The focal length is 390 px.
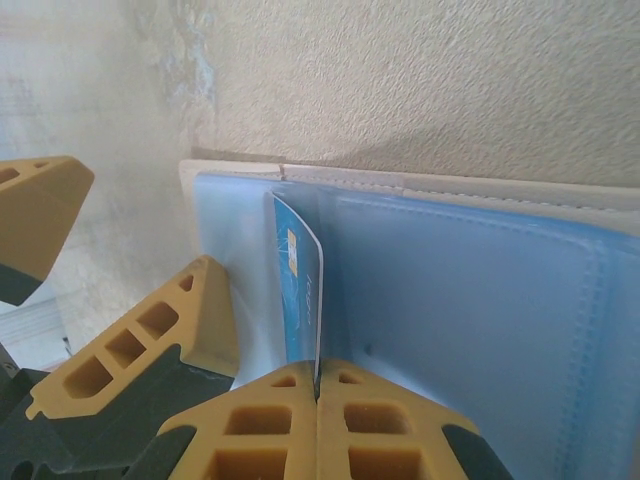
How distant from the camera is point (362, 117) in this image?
9.4 centimetres

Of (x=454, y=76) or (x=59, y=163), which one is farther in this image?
(x=59, y=163)

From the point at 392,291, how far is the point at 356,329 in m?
0.02

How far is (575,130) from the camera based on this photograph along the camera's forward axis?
0.06 meters

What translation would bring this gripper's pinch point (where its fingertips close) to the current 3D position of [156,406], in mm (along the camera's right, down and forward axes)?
(-46, 13, 15)

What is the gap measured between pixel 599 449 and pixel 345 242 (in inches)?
2.65

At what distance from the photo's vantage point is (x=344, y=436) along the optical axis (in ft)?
0.20

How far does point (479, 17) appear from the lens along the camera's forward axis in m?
0.07

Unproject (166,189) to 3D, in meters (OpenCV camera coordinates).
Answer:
(-0.072, -0.023, 0.186)

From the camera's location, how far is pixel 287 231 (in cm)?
11.7

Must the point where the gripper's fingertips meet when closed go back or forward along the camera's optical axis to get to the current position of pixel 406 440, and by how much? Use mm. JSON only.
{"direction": "back", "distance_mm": 34}

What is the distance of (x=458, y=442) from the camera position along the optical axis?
0.06 m

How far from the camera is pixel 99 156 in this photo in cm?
24.8

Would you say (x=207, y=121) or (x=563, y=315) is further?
(x=207, y=121)

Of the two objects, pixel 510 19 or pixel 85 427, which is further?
pixel 85 427

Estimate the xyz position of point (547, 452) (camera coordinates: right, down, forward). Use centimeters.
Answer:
(4.6, 4.3, 7.9)

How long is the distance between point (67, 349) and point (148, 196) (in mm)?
589

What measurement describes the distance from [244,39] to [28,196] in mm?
127

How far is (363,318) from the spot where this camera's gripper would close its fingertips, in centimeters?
2.2

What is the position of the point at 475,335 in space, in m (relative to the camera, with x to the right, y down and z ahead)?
(0.034, 0.021, 0.084)

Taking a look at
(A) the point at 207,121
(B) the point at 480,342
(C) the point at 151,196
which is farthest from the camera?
(C) the point at 151,196

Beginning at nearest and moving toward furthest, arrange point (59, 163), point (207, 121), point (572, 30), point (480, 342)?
1. point (572, 30)
2. point (480, 342)
3. point (207, 121)
4. point (59, 163)

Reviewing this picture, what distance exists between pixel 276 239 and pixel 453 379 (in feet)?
0.21

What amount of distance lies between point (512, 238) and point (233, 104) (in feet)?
0.32

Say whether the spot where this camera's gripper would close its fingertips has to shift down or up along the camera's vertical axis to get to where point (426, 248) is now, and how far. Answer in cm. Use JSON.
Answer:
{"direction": "up", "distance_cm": 3.1}

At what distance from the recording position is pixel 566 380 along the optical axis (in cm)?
7.3

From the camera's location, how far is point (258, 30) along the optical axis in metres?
0.11
